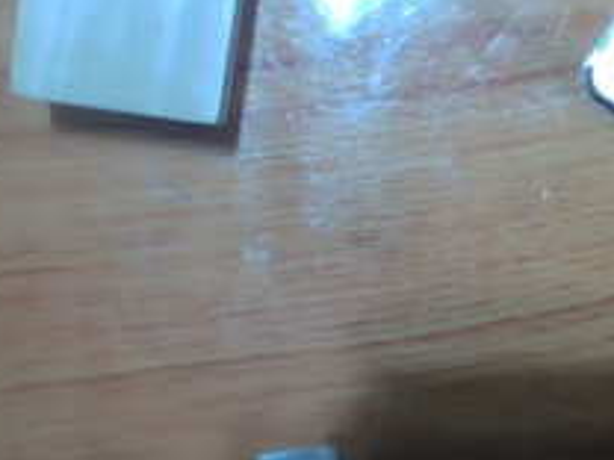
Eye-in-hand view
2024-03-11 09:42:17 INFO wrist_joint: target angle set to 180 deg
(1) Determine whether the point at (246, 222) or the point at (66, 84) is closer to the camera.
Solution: point at (66, 84)
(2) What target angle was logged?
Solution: The logged target angle was 180 degrees.
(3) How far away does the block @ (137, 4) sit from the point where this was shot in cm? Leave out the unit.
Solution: 37.2
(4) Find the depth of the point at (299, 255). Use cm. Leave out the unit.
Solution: 43.1
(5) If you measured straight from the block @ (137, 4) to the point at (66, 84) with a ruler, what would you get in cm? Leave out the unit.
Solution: 3.0
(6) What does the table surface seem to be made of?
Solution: Wood or wood laminate
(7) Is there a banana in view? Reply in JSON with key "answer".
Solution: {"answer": "no"}
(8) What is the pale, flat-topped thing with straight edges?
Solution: A pale block
